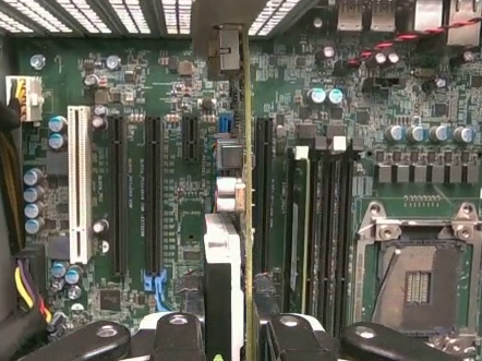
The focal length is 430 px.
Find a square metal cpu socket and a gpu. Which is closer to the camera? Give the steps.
Square metal cpu socket: at (416, 286), depth ≈ 25.4 cm
Gpu: at (225, 264), depth ≈ 12.7 cm
Comparison: 12.7 < 25.4
Closer: gpu
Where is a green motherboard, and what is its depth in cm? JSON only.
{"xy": [147, 88], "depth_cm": 24.1}
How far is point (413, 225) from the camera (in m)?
0.24
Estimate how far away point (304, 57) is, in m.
0.24
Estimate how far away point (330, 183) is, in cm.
24.5
